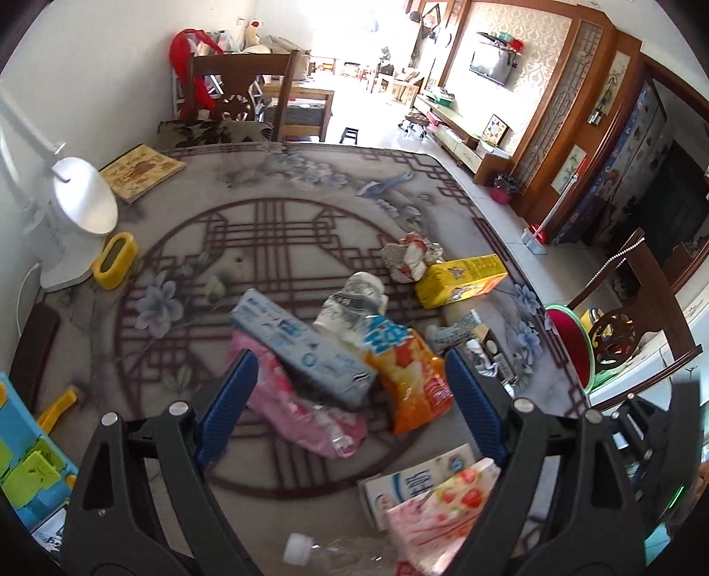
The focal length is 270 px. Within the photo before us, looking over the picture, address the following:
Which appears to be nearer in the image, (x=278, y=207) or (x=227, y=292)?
(x=227, y=292)

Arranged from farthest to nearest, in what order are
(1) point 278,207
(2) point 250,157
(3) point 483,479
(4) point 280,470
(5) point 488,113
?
(5) point 488,113 > (2) point 250,157 > (1) point 278,207 > (4) point 280,470 > (3) point 483,479

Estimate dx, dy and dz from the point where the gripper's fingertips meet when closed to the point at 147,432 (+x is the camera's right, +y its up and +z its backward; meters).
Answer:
(-0.064, -0.013, 0.074)

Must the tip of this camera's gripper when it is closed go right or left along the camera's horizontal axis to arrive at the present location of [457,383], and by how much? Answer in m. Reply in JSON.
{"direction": "right", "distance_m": 0.043}

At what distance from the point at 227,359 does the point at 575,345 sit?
791 mm

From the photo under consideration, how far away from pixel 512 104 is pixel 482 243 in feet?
9.42

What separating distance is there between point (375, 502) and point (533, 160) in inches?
112.55

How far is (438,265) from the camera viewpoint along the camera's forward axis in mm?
335

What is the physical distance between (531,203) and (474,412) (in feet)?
9.10

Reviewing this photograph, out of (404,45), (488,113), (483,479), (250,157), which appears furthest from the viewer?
(404,45)

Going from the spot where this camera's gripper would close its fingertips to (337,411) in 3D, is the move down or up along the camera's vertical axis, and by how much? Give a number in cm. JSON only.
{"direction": "down", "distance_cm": 8.8}

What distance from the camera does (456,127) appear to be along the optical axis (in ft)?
8.73

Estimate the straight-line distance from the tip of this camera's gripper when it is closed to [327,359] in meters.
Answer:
0.12

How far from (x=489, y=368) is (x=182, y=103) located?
124.4 centimetres

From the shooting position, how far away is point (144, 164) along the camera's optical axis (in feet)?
1.44

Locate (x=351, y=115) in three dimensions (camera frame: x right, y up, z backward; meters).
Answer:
(-0.011, 2.026, -2.984)

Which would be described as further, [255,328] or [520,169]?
[520,169]

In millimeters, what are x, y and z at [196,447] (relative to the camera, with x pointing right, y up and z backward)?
(-46, -50, -59)

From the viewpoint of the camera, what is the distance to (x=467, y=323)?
0.33 meters

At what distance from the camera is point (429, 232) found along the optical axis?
472 millimetres

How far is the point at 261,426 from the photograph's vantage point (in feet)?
0.75

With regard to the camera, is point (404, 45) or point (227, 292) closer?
point (227, 292)

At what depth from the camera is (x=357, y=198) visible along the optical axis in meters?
0.49

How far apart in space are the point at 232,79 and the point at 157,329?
0.92 m

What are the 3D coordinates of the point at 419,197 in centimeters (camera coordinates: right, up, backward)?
(14.1, 17.0, -54.5)

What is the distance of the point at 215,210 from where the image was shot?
39.9cm

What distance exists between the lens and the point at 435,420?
265mm
